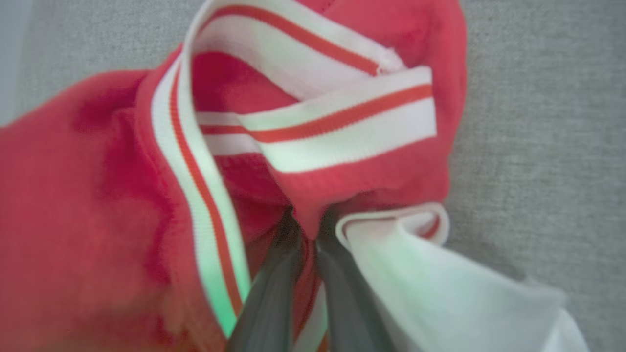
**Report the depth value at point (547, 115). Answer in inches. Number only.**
2.6

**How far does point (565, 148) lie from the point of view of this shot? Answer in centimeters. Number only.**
6.5

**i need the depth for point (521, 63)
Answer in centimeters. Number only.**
6.9

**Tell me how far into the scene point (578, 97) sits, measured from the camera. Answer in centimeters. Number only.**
6.4

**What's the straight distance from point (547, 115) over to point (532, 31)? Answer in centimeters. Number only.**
2.6

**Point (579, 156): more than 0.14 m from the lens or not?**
no

